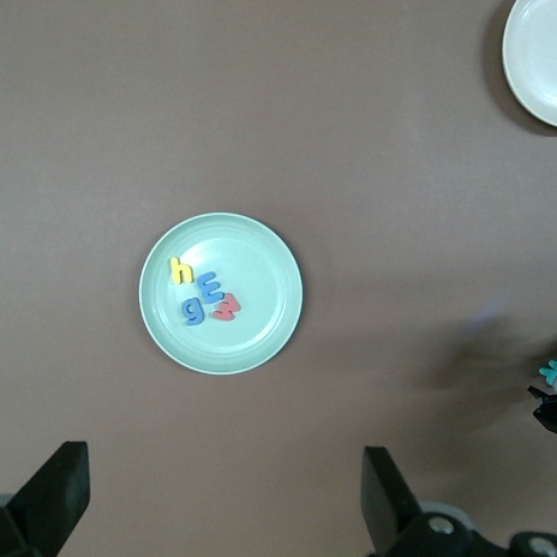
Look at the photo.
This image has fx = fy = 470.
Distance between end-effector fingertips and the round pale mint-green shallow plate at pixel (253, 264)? 433 mm
